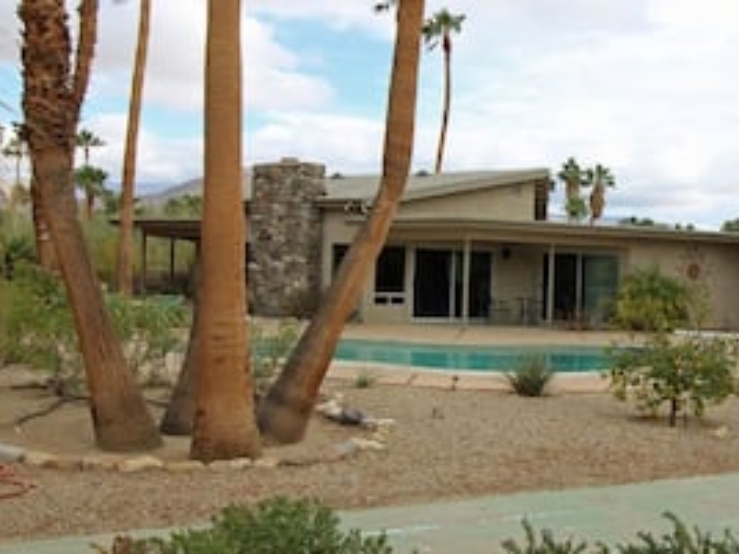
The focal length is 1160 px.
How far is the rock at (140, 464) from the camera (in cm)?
863.3
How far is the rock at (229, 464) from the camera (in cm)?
873.0
